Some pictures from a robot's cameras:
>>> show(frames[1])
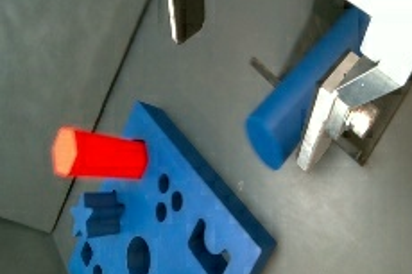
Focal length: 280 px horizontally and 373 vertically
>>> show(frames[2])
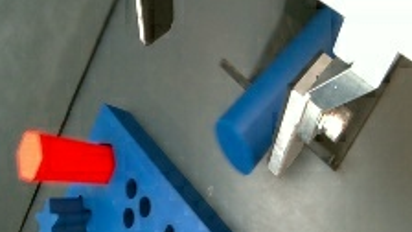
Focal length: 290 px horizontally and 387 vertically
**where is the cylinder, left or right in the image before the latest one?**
left

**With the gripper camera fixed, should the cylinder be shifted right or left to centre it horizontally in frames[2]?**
right

